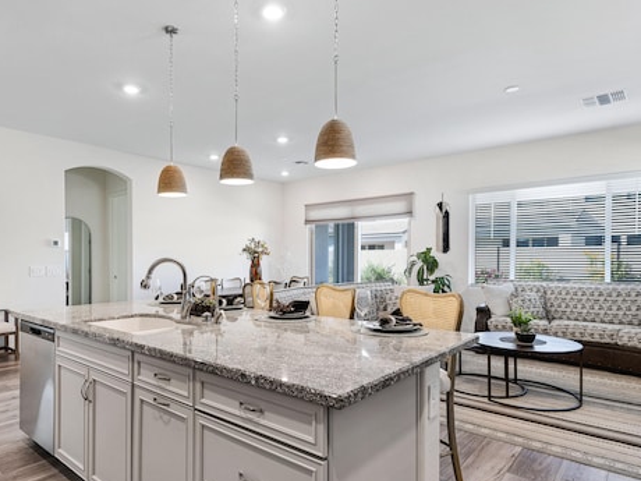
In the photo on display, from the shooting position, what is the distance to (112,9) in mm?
2634

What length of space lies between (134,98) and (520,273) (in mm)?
5448

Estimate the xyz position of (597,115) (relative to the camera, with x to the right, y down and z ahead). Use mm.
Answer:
(2988, -1351, 4940)

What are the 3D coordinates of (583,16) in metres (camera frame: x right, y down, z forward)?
(1.68, -1.44, 2.95)

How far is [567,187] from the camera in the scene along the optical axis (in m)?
5.91

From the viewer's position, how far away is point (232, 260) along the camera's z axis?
762 centimetres

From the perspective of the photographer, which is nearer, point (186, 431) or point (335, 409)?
point (335, 409)

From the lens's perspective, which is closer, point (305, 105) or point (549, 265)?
point (305, 105)

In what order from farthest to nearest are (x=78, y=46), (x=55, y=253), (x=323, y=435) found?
(x=55, y=253) > (x=78, y=46) > (x=323, y=435)

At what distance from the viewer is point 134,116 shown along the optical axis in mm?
4551

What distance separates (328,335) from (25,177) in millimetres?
4925

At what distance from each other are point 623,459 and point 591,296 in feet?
10.0

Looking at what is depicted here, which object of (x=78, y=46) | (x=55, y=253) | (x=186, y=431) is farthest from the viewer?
(x=55, y=253)

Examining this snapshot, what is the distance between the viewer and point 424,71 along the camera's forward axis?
369cm

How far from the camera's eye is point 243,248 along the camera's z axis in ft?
24.6

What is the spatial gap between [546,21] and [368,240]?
16.4 ft

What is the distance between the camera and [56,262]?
5.21m

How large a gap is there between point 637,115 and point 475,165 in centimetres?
190

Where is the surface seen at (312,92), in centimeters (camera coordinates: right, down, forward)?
(-9, -139, 407)

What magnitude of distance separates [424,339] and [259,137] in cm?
418

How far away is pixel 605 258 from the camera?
5664 mm

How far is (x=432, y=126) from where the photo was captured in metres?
5.20
